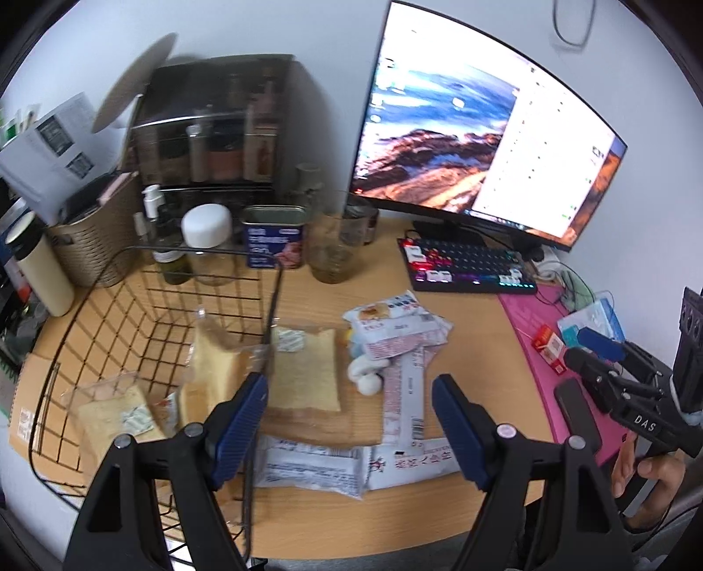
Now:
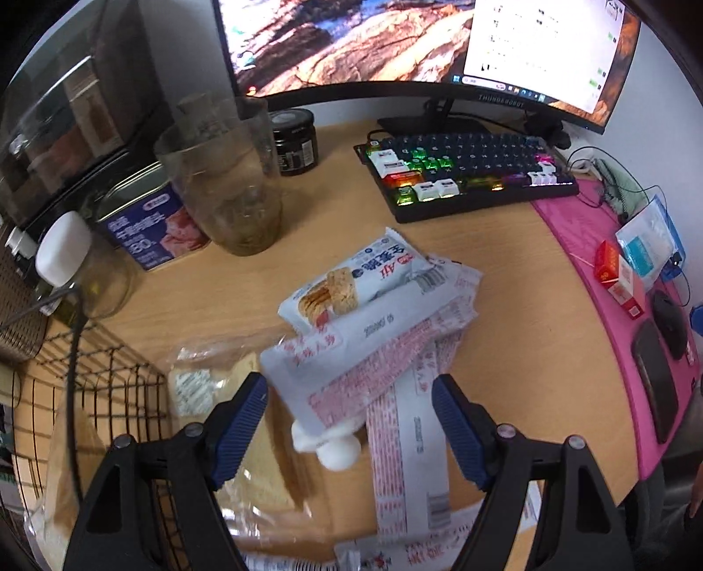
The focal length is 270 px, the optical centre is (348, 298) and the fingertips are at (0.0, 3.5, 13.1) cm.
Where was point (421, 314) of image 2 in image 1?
[420, 330]
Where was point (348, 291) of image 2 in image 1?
[386, 312]
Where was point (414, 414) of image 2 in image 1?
[409, 375]
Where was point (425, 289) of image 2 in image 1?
[423, 320]
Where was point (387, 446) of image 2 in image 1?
[394, 387]
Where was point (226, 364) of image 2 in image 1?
[313, 331]
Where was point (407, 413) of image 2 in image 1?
[406, 374]
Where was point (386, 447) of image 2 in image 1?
[393, 388]
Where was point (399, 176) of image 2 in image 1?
[420, 263]
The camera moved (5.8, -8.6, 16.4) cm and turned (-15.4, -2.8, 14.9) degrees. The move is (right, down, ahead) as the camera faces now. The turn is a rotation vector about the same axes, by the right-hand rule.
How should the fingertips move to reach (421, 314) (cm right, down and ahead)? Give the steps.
Same point in image 1: (420, 330)
Lens distortion: small
With the camera's turn undone = (420, 330) rotated by (15.4, 2.8, -14.9) degrees = (432, 236)
Parallax in y = 236 - 314 = -78 px
Pixels from centre = 236 - 298 = -62 px
Depth = (focal length × move down - pixels from centre × move ahead) / parallax = (270 × (-8.6) - (-62) × 16.4) / (-78) = (-2322 - (-1016.8)) / (-78) = -1305.2 / (-78) = 16.7 cm
Right of the camera ≈ 4.7 cm
Down from the camera ≈ 1.0 cm
From the fingertips = (right, down, depth) - fingertips = (4.7, 1.0, 16.7) - (0.0, 3.5, 13.1) = (4.7, -2.5, 3.6) cm
Between the fingers? no
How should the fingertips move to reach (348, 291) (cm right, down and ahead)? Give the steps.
Same point in image 1: (386, 312)
Lens distortion: small
With the camera's turn undone = (386, 312) rotated by (15.4, 2.8, -14.9) degrees = (393, 227)
Parallax in y = 227 - 291 = -64 px
Pixels from centre = 227 - 298 = -71 px
Depth = (focal length × move down - pixels from centre × move ahead) / parallax = (270 × (-8.6) - (-71) × 16.4) / (-64) = (-2322 - (-1164.4)) / (-64) = -1157.6 / (-64) = 18.1 cm
Right of the camera = (x - centre x) × depth / focal length = (348 - 348) × 18.1 / 270 = 0.0 cm
Down from the camera = (y - centre y) × depth / focal length = (291 - 298) × 18.1 / 270 = -0.5 cm
From the fingertips = (right, down, depth) - fingertips = (0.0, -0.5, 18.1) - (0.0, 3.5, 13.1) = (0.0, -4.0, 5.0) cm
Between the fingers? no
